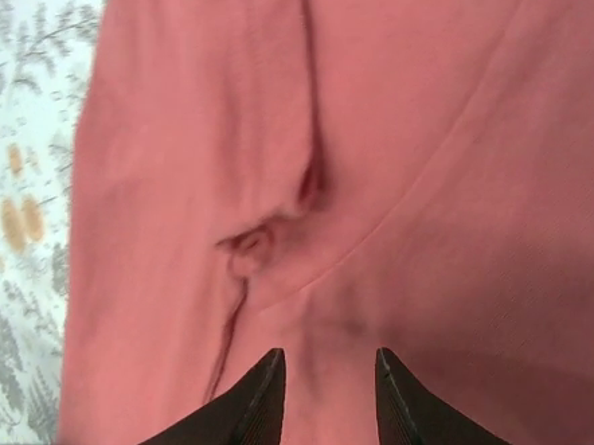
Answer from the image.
Query: How far does the pink cloth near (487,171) sit from the gripper fingertips? (Unit: cm)
Result: ~6.6 centimeters
